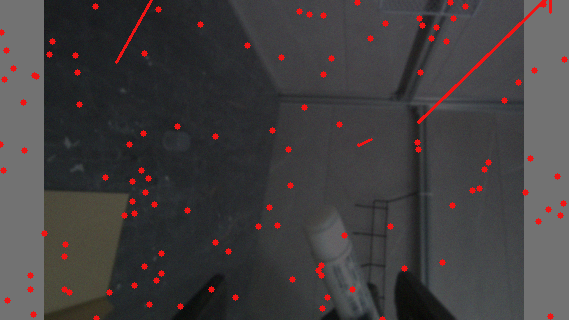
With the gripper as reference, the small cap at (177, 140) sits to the left.
